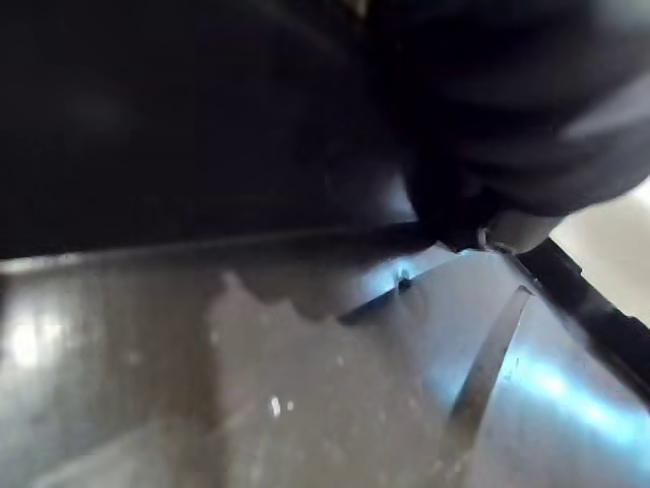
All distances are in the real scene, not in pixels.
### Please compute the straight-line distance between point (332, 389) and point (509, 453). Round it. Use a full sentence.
Measured point to point, point (332, 389) and point (509, 453) are 0.06 m apart.

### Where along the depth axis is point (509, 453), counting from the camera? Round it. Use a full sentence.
Point (509, 453) sits 0.09 m from the camera.

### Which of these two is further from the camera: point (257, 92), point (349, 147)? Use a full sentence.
Of point (257, 92) and point (349, 147), the camera is farther from point (349, 147).

